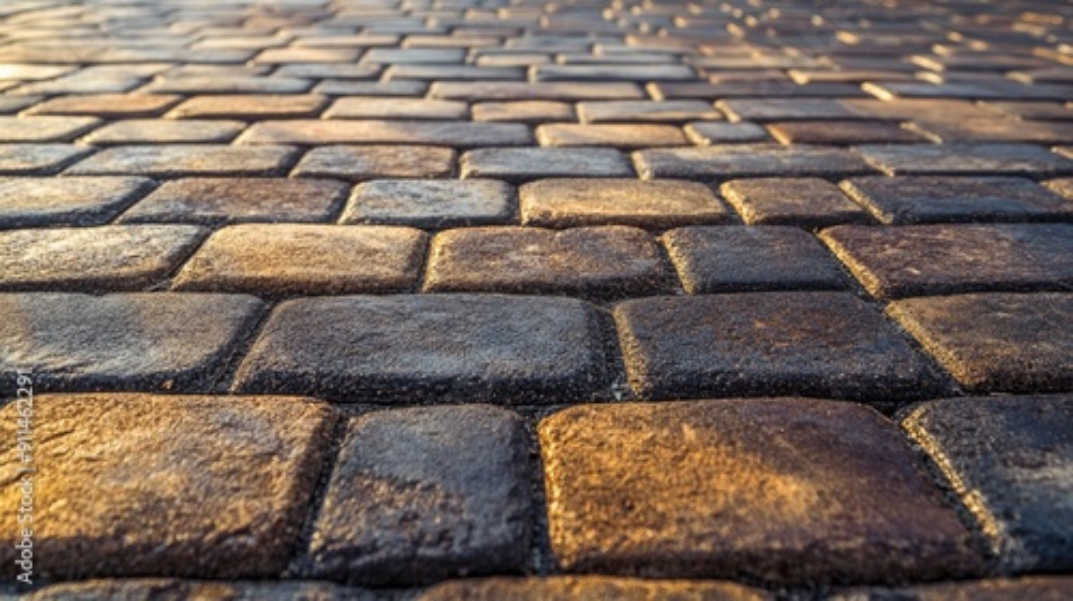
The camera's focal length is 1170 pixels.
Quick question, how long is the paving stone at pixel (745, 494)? 19.2cm
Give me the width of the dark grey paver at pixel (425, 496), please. 10.7cm
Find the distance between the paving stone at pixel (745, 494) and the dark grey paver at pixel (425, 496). 15.0cm
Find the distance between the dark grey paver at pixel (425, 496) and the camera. 54.2cm
